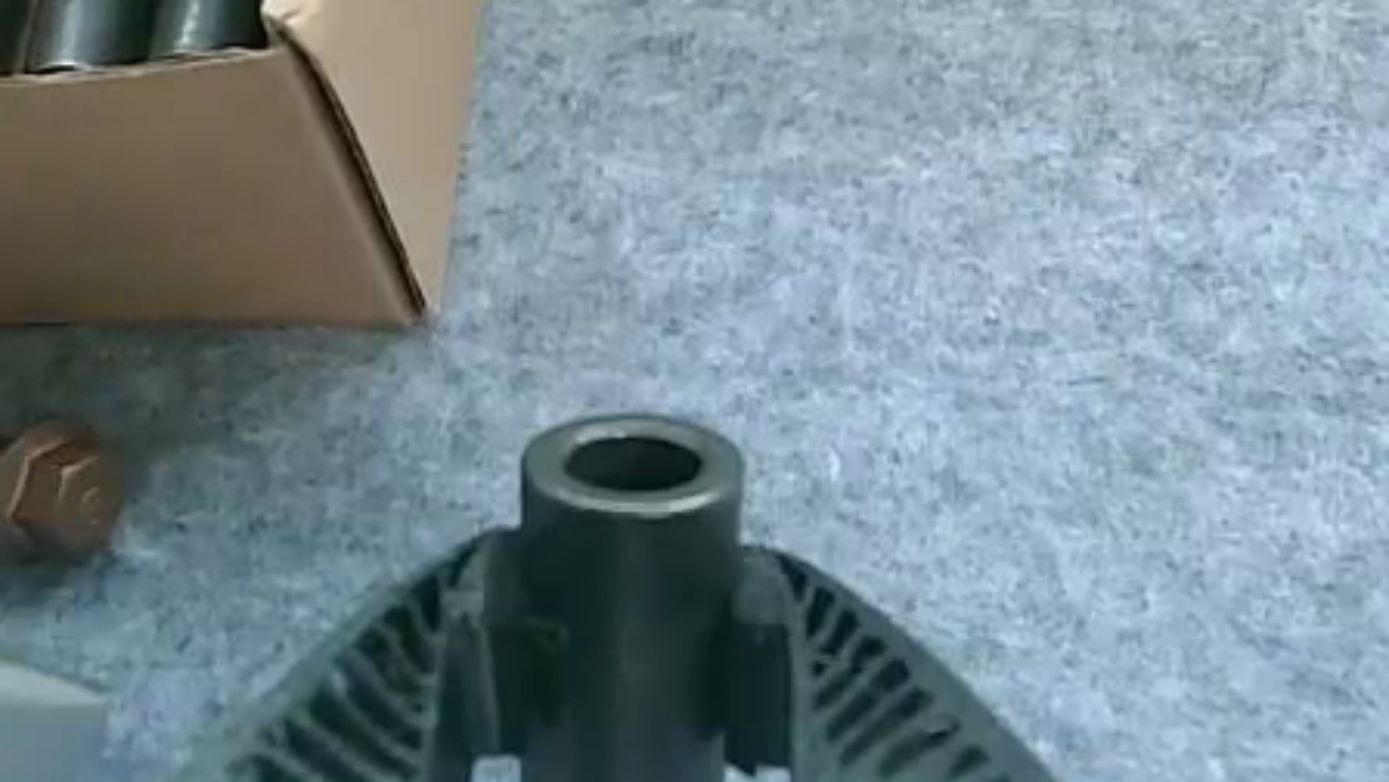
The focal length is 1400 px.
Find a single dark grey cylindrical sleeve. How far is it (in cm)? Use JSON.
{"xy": [627, 513], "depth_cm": 11.4}
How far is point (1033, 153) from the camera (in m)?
0.221
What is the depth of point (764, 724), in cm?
11.9
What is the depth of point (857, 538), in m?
0.190
